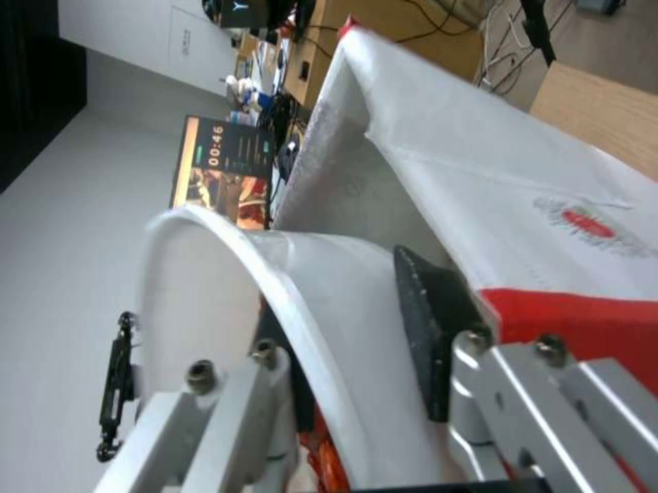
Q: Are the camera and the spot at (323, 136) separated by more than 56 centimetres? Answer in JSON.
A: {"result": false}
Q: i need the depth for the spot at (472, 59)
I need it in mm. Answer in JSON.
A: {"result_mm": 1547}
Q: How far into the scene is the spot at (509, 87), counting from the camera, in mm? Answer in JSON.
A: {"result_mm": 1477}
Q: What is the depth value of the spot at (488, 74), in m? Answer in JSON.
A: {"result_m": 1.573}
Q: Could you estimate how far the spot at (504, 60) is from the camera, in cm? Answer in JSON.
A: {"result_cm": 151.3}
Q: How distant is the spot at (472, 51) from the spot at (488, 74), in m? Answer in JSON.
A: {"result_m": 0.119}
